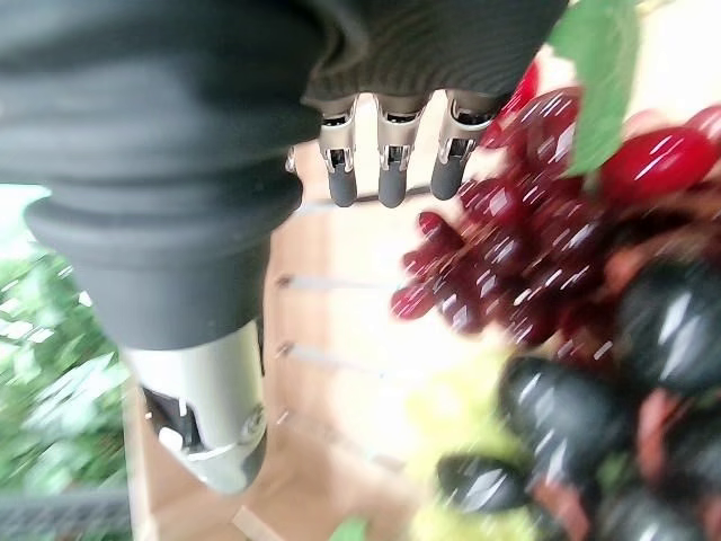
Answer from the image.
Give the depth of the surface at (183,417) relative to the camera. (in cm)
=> Close to 7.9 cm.
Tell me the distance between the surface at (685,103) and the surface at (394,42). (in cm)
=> Roughly 21.6 cm.
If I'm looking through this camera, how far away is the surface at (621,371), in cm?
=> 9.3 cm or so.
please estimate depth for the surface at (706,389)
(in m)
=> The depth is 0.077 m.
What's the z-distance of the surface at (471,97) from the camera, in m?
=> Around 0.107 m.
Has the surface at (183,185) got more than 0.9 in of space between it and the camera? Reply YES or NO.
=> YES
